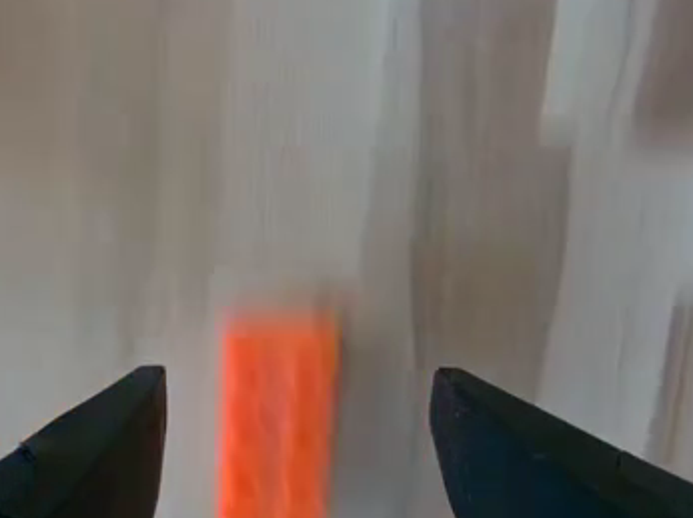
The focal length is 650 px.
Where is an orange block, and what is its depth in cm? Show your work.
Location: (279, 365)
Edge pixels: (220, 432), (330, 435)
Size in the image = sqrt((330 - 220)**2 + (435 - 432)**2) = 110 px
True size ~ 3.2 cm
Depth = focal length * true size / size in the image = 650 * 3.2 / 110 = 18.9 cm
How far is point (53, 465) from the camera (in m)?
0.070
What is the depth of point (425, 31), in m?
0.174
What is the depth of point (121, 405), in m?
0.088
